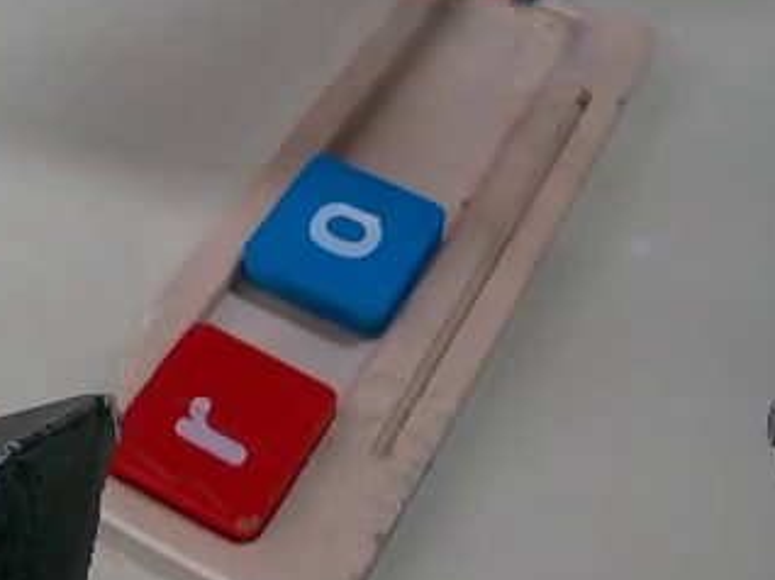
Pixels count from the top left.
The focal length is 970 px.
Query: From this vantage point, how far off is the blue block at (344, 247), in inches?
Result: Approx. 7.4 in
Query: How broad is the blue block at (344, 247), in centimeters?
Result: Approx. 3.2 cm
